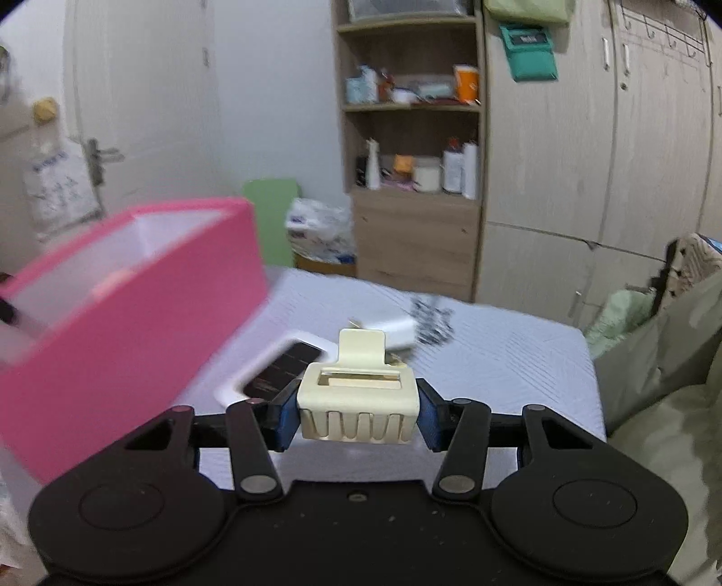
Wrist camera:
Q: depth of point (412, 137)
No need to be exact. Say it as you would aloud.
A: one thousand one hundred seventy-five millimetres
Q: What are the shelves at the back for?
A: Storing things
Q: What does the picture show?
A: A black gripper holds a cream-coloured plastic object in front of a white-covered table with a pink box on it, with shelves, cabinets and a door in the background.
Q: How far is point (103, 168) away from the white-covered table near (497, 361)? No need to be exact. Say it as you would aloud.
A: one thousand five hundred six millimetres
Q: Give me the range from the camera to point (187, 209). No need to be exact. Say it as you would aloud.
A: three hundred thirty-six millimetres
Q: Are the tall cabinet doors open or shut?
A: Shut
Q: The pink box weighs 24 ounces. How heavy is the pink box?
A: The pink box weighs 24 ounces.
